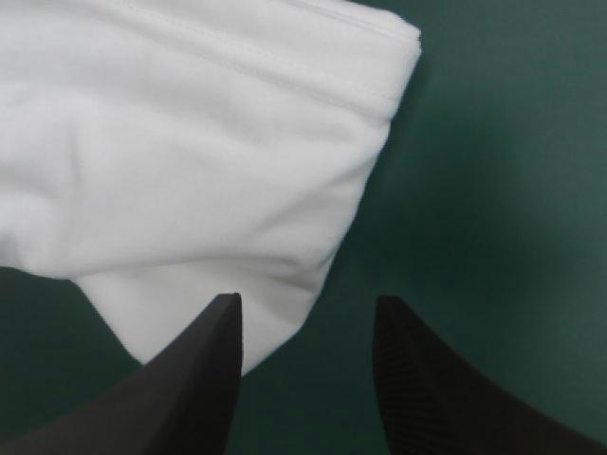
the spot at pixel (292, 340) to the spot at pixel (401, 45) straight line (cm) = 11.4
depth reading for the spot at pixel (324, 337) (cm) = 17.8
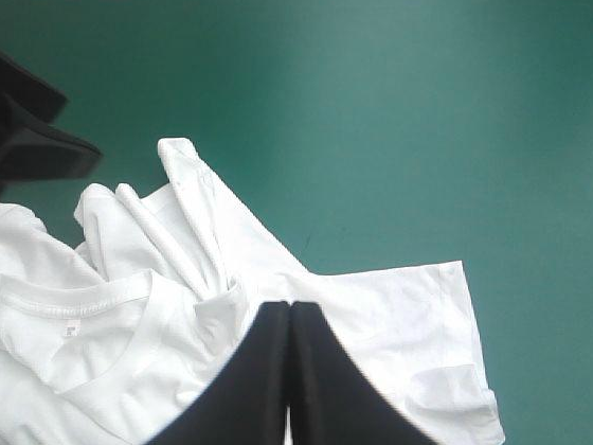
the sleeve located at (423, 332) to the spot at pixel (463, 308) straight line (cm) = 4.2
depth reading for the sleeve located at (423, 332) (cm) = 45.4
